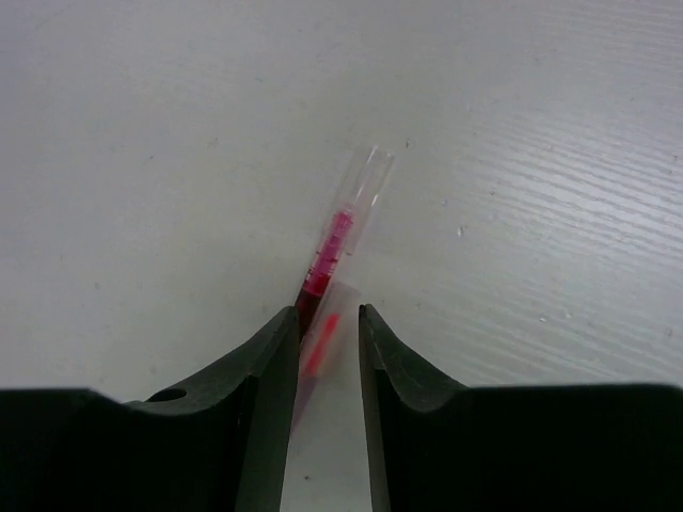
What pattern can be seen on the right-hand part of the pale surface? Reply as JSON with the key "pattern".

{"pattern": "faint parallel lines"}

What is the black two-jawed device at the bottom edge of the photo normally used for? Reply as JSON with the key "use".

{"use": "grasping and holding objects"}

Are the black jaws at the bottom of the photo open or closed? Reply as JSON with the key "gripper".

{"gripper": "open"}

closer one? the spot seen at (342, 240) / the spot at (143, 25)
Reply in plain English.

I'd say the spot seen at (342, 240).

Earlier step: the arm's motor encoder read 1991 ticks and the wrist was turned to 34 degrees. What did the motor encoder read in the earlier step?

1991 ticks

The spot at (403, 308) vs the spot at (106, 257): is the first one nearer the camera?

yes

Is the spot at (212, 250) at less than 500 mm from the camera?

yes

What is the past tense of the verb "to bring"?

Brought

